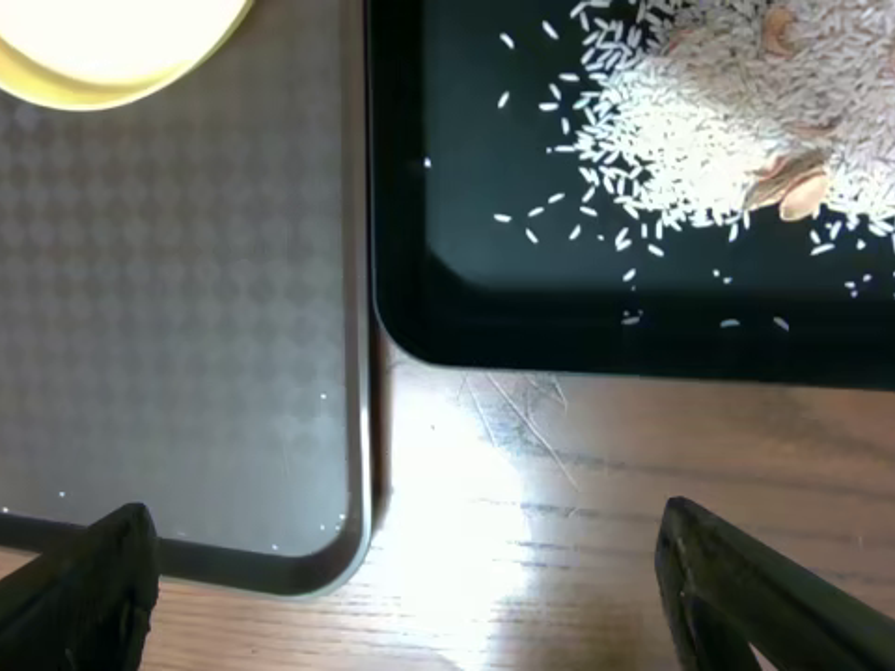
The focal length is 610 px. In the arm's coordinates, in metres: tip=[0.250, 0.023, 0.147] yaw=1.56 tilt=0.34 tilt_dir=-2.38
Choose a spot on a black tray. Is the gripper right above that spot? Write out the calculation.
Black tray: pixel (502, 301)
Going straight down, the gripper lands at: (480, 371)
Error right in the picture ~ 0.005 m
Error up in the picture ~ 0.021 m
Picture right, in the arm's axes = (cos(yaw), sin(yaw)) = (cos(1.56), sin(1.56)) = (0.011, 1.000)
Picture up, in the arm's axes = (-sin(yaw), cos(yaw)) = (-1.000, 0.011)
Move = error right * picture right + error up * picture up = 0.005 * (0.011, 1.000) + 0.021 * (-1.000, 0.011) = (-0.021, 0.005) m
Target = tip + move = (0.250, 0.023) + (-0.021, 0.005) = (0.229, 0.028) m
Distance to move = sqrt((-0.021)**2 + 0.005**2) = 0.022 m
Lined up (within 0.02 m)? 0.022 >= 0.02, so no
